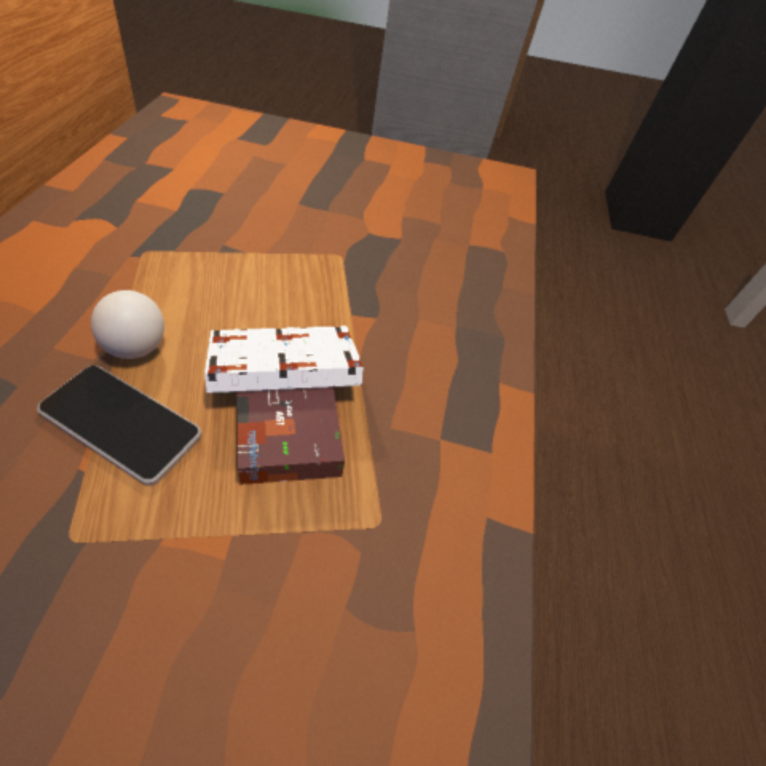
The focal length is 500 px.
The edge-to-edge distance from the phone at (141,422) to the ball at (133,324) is 1.6 cm.
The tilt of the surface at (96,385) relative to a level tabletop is 0 degrees.
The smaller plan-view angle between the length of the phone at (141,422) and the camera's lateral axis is 28 degrees.
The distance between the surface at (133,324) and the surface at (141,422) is 9.1 cm.
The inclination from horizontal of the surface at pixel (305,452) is 0 degrees.
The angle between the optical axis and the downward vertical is 41 degrees.
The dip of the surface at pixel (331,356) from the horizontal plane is 20 degrees.
